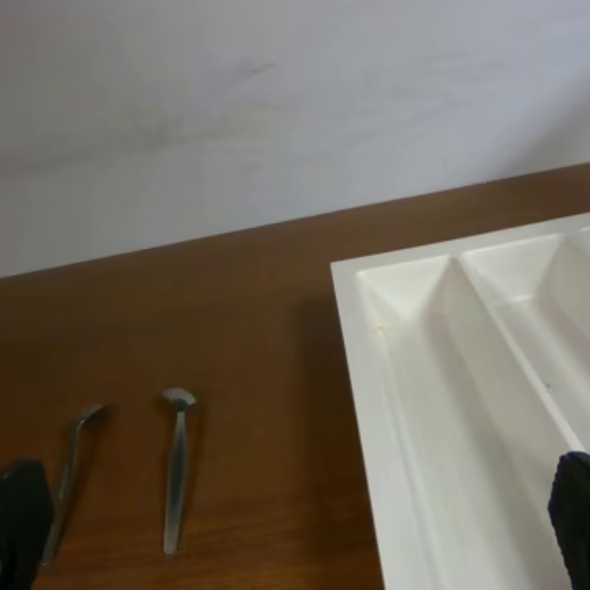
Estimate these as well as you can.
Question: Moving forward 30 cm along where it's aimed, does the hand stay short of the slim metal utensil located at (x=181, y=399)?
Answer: nope

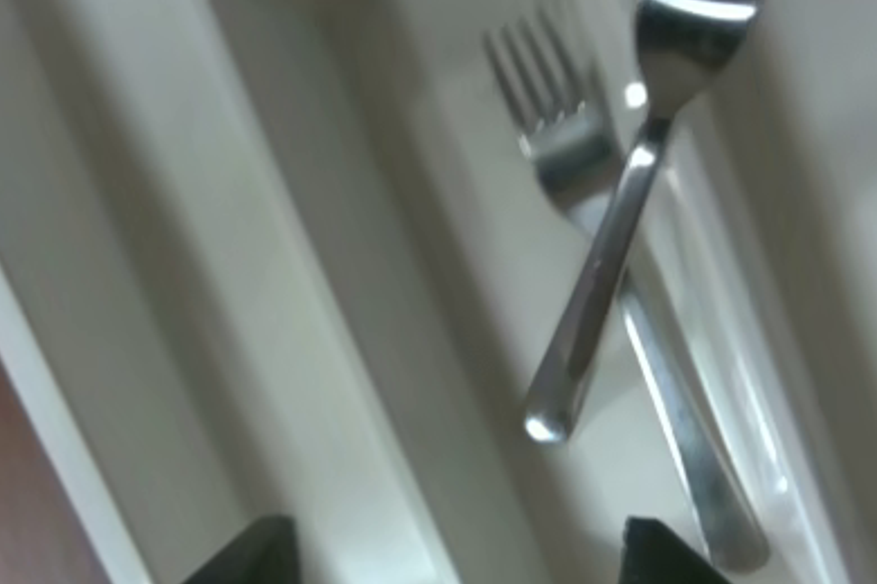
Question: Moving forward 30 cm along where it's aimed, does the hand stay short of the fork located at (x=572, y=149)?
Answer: nope

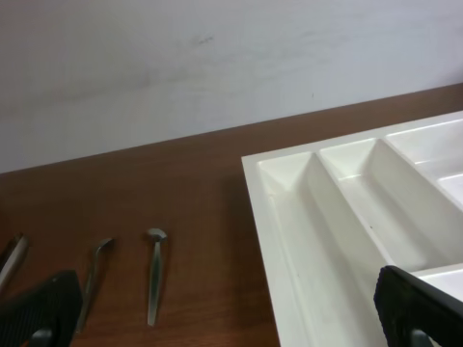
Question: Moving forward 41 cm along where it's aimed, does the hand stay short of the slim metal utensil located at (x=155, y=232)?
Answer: nope

